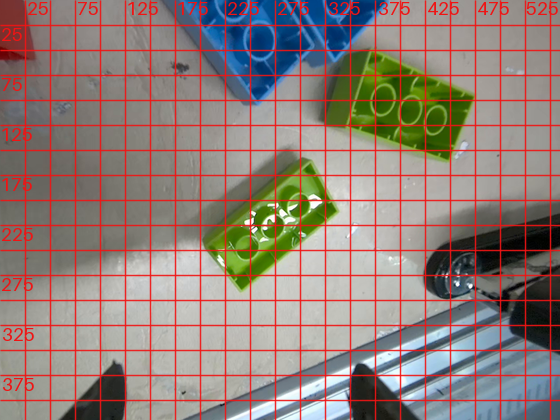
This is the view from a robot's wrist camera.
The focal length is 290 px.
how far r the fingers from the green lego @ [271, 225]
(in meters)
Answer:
0.07 meters.
